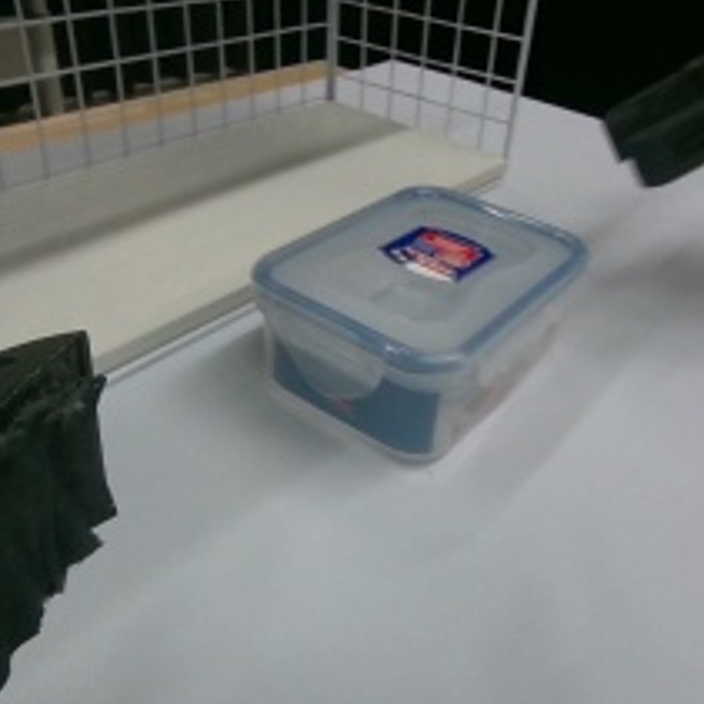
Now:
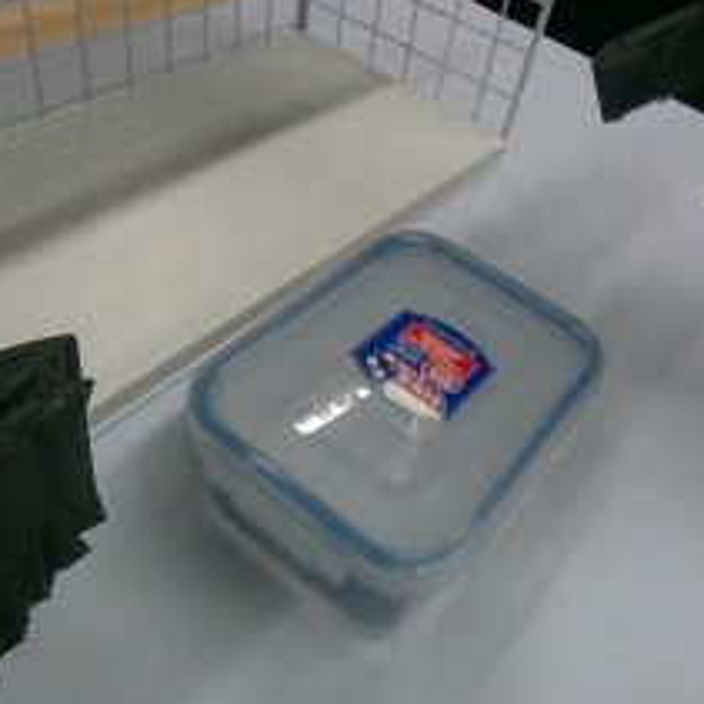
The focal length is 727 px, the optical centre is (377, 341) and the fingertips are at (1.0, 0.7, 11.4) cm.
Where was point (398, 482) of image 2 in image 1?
[421, 314]
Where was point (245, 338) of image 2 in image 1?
[296, 247]
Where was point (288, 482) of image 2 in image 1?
[332, 313]
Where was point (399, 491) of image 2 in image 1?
[422, 319]
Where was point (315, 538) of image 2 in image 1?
[354, 349]
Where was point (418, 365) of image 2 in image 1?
[433, 253]
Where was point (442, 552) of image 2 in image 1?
[458, 350]
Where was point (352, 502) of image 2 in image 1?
[384, 324]
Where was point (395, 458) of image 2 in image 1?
[417, 302]
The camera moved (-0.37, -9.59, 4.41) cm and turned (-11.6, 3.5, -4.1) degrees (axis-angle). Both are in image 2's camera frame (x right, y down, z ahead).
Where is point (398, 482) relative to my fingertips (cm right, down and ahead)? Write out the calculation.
Same point in image 1: (421, 314)
Lens distortion: small
Without the rotation = (421, 314) rotated by (11.6, -3.5, 4.1) degrees = (384, 165)
Disparity in y = 165 - 482 = -317 px
Pixels from centre = 165 - 341 = -176 px
Depth = (focal length * move down - pixels from centre * move ahead) / disparity = (727 * (-9.59) - (-176) * 4.41) / (-317) = (-6971.93 - (-776.16)) / (-317) = -6195.77 / (-317) = 19.5 cm
Right of the camera = (x - centre x) * depth / focal length = (398 - 377) * 19.5 / 727 = 0.6 cm
Down from the camera = (y - centre y) * depth / focal length = (482 - 341) * 19.5 / 727 = 3.8 cm
From the fingertips = (right, down, depth) - fingertips = (0.6, 3.8, 19.5) - (1.0, 0.7, 11.4) = (-0.4, 3.1, 8.1) cm
Between the fingers? no
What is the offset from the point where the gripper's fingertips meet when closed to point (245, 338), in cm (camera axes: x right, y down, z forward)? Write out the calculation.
Same point in image 1: (296, 247)
Lens distortion: small
Without the rotation = (296, 247) rotated by (11.6, -3.5, 4.1) degrees = (258, 82)
Disparity in y = 82 - 338 = -256 px
Pixels from centre = 82 - 341 = -259 px
Depth = (focal length * move down - pixels from centre * move ahead) / disparity = (727 * (-9.59) - (-259) * 4.41) / (-256) = (-6971.93 - (-1142.19)) / (-256) = -5829.74 / (-256) = 22.8 cm
Right of the camera = (x - centre x) * depth / focal length = (245 - 377) * 22.8 / 727 = -4.1 cm
Down from the camera = (y - centre y) * depth / focal length = (338 - 341) * 22.8 / 727 = -0.1 cm
From the fingertips = (right, down, depth) - fingertips = (-4.1, -0.1, 22.8) - (1.0, 0.7, 11.4) = (-5.1, -0.8, 11.4) cm
Between the fingers? no
